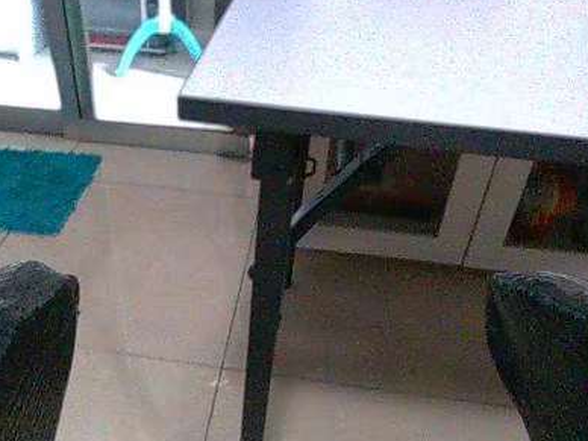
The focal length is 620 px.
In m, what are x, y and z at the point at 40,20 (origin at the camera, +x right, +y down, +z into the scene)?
(-0.632, -0.497, 1.492)

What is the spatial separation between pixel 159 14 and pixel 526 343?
1479 mm

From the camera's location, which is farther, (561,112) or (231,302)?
(231,302)

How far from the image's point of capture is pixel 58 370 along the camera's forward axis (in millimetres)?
85

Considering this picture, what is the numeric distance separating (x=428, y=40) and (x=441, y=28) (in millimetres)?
31

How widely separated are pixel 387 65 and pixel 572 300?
1.218 feet

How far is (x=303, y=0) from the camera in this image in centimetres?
53.8

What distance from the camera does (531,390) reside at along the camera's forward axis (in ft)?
0.31

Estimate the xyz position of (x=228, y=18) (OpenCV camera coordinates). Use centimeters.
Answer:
(-5.3, -16.0, 49.1)

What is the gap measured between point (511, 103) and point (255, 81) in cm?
16.2

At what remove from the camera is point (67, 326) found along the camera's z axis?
91 mm

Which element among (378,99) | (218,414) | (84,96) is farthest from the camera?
(84,96)

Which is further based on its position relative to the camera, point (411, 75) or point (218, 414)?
point (218, 414)

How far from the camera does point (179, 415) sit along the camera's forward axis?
3.205 feet

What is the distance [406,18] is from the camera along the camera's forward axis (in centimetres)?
51.6

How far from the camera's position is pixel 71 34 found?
1467mm

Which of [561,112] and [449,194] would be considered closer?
[561,112]

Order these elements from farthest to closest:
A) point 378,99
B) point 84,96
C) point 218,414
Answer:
point 84,96
point 218,414
point 378,99

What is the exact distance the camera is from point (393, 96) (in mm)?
399

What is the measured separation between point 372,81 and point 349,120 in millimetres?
53

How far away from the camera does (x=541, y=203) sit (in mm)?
1220

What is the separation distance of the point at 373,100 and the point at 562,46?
187 mm

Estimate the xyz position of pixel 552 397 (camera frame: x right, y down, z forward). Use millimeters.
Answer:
(36, 25, 88)
